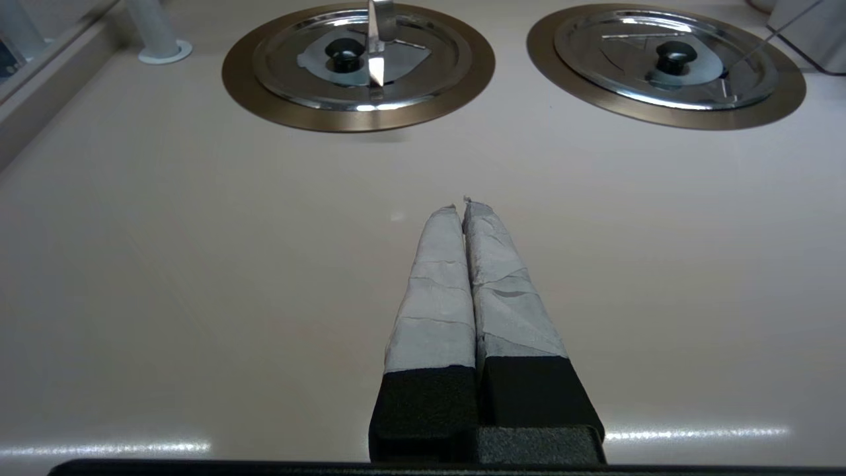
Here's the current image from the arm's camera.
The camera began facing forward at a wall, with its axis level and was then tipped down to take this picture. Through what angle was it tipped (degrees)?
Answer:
49
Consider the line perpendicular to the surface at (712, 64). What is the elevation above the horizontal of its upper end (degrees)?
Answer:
89
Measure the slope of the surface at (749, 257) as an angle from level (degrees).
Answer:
0
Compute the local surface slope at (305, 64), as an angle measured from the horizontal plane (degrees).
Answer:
4
